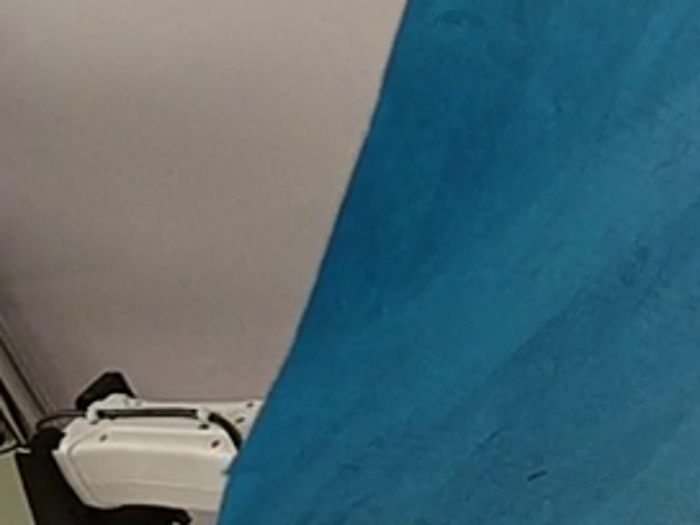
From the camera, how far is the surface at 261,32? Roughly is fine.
584 mm.
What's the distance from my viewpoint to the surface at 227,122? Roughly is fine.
616 mm.
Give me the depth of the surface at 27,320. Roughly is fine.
728 mm.
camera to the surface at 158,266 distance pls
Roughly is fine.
678 mm.
